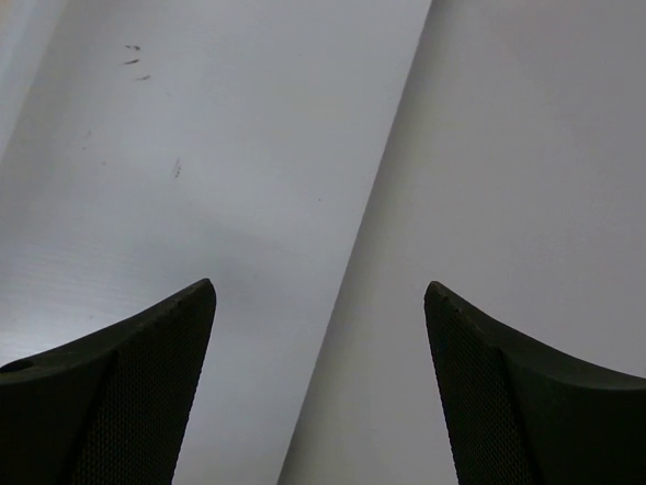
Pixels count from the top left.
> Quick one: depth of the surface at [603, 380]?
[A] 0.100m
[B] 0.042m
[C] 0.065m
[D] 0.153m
C
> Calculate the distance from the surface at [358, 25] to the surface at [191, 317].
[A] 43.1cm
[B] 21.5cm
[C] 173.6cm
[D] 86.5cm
A
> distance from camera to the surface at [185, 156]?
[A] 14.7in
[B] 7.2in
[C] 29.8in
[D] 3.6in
A
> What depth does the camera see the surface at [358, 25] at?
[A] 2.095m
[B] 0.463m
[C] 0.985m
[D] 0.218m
B
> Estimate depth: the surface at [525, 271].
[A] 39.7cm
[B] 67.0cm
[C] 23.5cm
A
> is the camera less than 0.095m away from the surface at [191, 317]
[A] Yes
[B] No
B
